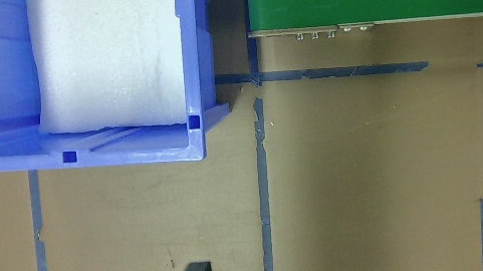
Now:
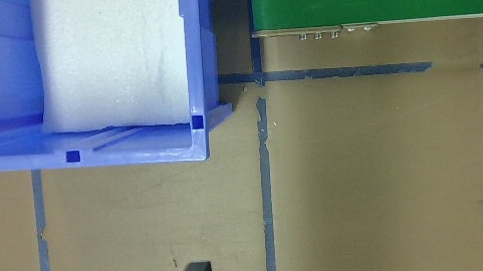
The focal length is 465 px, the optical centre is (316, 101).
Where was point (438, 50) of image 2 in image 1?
[434, 50]
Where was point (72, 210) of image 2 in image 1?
[69, 211]
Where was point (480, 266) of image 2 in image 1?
[477, 265]
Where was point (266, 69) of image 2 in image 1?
[263, 69]
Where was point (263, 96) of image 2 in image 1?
[260, 97]
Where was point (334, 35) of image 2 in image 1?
[331, 35]
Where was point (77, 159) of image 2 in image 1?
[74, 159]
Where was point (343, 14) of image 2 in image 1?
[340, 14]
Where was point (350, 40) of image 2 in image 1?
[347, 40]
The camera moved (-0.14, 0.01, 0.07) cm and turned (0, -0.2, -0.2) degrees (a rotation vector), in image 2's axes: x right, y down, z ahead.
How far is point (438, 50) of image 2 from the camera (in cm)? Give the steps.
Match in image 1: (434, 50)
Lens distortion: small
Corrected for the turn = (434, 50) rotated by (0, 0.2, 0.2) degrees = (436, 50)
Disparity in x = 436 - 438 = -2 px, too small to triangulate
Estimated depth ≈ 49.4 cm
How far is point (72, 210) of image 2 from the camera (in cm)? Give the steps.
Match in image 1: (69, 211)
Lens distortion: small
Corrected for the turn = (69, 211) rotated by (0, 0.2, 0.2) degrees = (71, 210)
Disparity in x = 71 - 72 = -1 px, too small to triangulate
Estimated depth ≈ 49.0 cm
